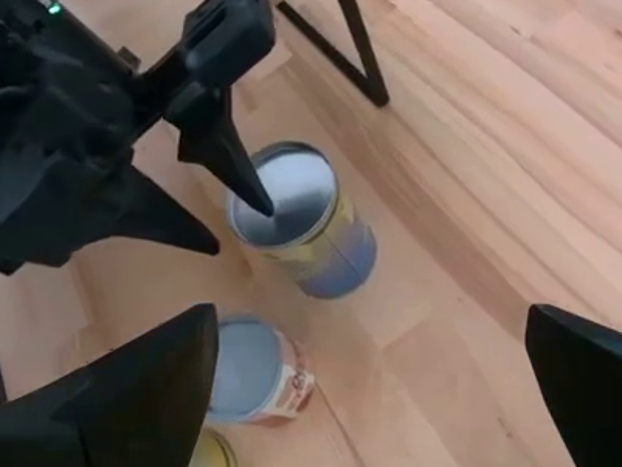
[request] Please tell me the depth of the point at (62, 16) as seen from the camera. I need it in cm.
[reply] 20.5
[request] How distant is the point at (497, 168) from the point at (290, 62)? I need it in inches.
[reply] 8.5
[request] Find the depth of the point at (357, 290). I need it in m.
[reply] 0.350
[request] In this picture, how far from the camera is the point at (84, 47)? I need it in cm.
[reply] 20.9
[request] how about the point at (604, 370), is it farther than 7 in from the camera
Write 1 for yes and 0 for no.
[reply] 0
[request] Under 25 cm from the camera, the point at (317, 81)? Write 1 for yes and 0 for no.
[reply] 0
